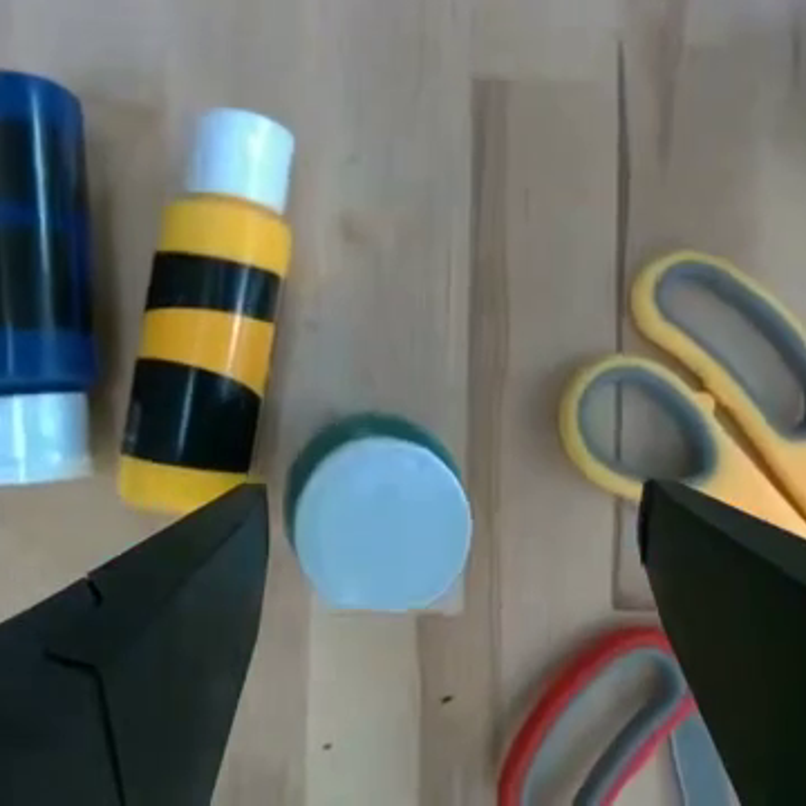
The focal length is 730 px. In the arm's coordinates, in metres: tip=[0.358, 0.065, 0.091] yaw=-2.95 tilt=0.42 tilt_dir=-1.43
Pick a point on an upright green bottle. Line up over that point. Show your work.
Upright green bottle: at (379, 516)
Where the gripper would land: (469, 524)
Gap right in the image ≈ -0.014 m
Gap up in the image ≈ 0.002 m
Image right, in the arm's axes = (cos(yaw), sin(yaw)) = (cos(-2.95), sin(-2.95)) = (-0.982, -0.190)
Image up, in the arm's axes = (-sin(yaw), cos(yaw)) = (0.190, -0.982)
Move = gap right * image right + gap up * image up = -0.014 * (-0.982, -0.190) + 0.002 * (0.190, -0.982) = (0.014, 0.001) m
Target = tip + move = (0.358, 0.065) + (0.014, 0.001) = (0.372, 0.066) m
Length of the move = sqrt(0.014^2 + 0.001^2) = 0.014 m
Lined up already (within 0.02 m)? 0.014 < 0.02, so yes
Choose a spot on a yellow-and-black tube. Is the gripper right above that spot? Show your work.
Yellow-and-black tube: at (209, 336)
Where the gripper would land: (469, 524)
Gap right in the image ≈ -0.055 m
Gap up in the image ≈ 0.037 m
Image right, in the arm's axes = (cos(yaw), sin(yaw)) = (cos(-2.95), sin(-2.95)) = (-0.982, -0.190)
Image up, in the arm's axes = (-sin(yaw), cos(yaw)) = (0.190, -0.982)
Move = gap right * image right + gap up * image up = -0.055 * (-0.982, -0.190) + 0.037 * (0.190, -0.982) = (0.061, -0.026) m
Target = tip + move = (0.358, 0.065) + (0.061, -0.026) = (0.419, 0.039) m
Length of the move = sqrt(0.061^2 + (-0.026)^2) = 0.066 m
Lined up (within 0.02 m)? 0.066 >= 0.02, so no
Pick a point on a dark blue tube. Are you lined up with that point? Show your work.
Dark blue tube: at (19, 267)
Where the gripper would land: (469, 524)
Gap right in the image ≈ -0.100 m
Gap up in the image ≈ 0.053 m
Image right, in the arm's axes = (cos(yaw), sin(yaw)) = (cos(-2.95), sin(-2.95)) = (-0.982, -0.190)
Image up, in the arm's axes = (-sin(yaw), cos(yaw)) = (0.190, -0.982)
Move = gap right * image right + gap up * image up = -0.100 * (-0.982, -0.190) + 0.053 * (0.190, -0.982) = (0.108, -0.033) m
Target = tip + move = (0.358, 0.065) + (0.108, -0.033) = (0.466, 0.032) m
Length of the move = sqrt(0.108^2 + (-0.033)^2) = 0.113 m
Lined up (within 0.02 m)? 0.113 >= 0.02, so no
